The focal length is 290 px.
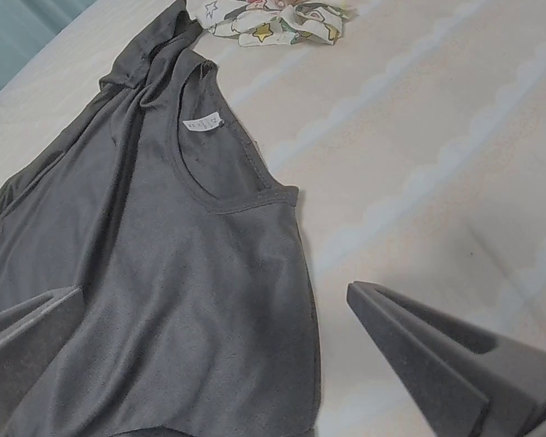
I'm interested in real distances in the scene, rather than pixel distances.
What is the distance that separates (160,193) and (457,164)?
0.691ft

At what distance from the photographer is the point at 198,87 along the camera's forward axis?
0.258 m

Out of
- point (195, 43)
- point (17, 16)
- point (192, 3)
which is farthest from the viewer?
point (17, 16)

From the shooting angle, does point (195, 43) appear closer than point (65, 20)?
Yes

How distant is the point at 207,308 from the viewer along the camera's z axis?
173 mm

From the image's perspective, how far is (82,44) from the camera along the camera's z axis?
0.540 metres

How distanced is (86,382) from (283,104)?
260 mm

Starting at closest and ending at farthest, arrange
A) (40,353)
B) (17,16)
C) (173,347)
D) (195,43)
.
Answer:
(40,353) → (173,347) → (195,43) → (17,16)

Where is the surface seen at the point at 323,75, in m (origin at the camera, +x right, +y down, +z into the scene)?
(0.044, -0.112, 0.216)

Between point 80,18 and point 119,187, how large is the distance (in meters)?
1.039

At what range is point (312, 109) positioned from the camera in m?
0.208

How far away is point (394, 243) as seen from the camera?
0.157m

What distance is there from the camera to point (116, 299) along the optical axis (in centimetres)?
19.6

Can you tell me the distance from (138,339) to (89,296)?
0.219ft

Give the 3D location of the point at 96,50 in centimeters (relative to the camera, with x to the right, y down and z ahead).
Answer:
(-36.1, -33.9, 45.3)

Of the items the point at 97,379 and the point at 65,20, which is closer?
the point at 97,379

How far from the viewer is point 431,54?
0.185 metres

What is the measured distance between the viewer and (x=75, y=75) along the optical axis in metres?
0.443

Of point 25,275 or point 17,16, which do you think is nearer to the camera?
point 25,275

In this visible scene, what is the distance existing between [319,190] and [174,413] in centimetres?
15.7

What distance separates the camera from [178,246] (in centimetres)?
19.8

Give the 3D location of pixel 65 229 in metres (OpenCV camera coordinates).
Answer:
(-0.209, 0.021, 0.251)

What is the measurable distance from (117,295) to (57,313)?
0.141 metres
